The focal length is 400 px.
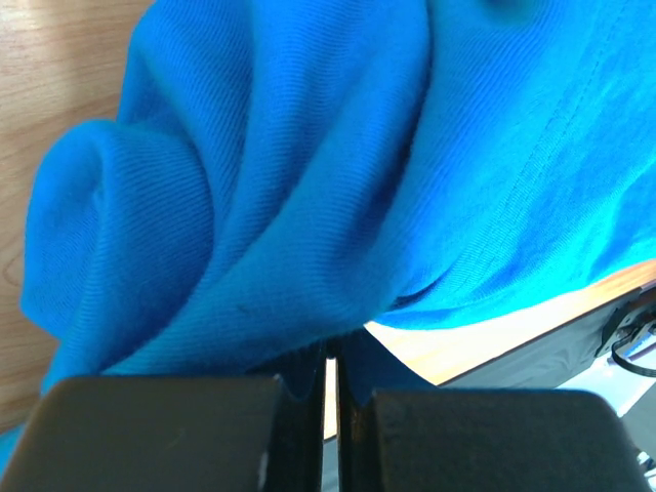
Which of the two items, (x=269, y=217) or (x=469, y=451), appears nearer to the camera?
(x=469, y=451)

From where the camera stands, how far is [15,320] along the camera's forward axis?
10.4 centimetres

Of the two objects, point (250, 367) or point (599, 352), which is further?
point (599, 352)

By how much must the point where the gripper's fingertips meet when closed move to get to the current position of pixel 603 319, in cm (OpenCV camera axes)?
(23.9, 4.2, 20.1)

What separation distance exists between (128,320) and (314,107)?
56mm

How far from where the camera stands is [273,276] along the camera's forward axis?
2.82 inches

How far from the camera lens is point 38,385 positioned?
0.389ft

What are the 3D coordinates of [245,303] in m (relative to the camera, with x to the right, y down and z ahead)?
(-0.016, 0.010, 0.072)

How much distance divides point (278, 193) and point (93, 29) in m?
0.048

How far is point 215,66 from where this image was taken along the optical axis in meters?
0.078

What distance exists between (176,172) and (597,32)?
0.100 metres

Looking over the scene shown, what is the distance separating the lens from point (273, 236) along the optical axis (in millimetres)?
74

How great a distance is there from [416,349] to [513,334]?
0.321 ft

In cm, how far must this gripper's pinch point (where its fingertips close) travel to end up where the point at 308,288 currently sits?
7.9

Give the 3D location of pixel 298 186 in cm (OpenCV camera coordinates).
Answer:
(-0.7, -1.2, 7.7)

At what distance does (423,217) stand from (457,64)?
3.0 cm

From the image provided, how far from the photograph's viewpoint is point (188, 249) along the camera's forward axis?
82 millimetres

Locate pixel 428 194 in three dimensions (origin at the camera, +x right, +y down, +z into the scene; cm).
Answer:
(1.8, -1.0, 7.5)

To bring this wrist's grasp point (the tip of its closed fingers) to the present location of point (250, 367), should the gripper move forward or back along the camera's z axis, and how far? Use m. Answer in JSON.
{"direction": "back", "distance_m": 0.072}

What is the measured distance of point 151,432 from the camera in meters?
0.030

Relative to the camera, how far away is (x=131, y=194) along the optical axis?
0.248ft

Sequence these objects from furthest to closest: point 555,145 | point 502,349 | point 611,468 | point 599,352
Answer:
1. point 599,352
2. point 502,349
3. point 555,145
4. point 611,468

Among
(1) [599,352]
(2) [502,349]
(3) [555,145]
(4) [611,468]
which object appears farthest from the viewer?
(1) [599,352]

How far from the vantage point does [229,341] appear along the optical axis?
73 millimetres

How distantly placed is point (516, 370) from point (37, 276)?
0.321 meters

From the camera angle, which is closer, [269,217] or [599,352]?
[269,217]

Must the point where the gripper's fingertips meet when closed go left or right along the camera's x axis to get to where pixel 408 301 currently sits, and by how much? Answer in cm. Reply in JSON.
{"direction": "right", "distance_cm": 2.0}
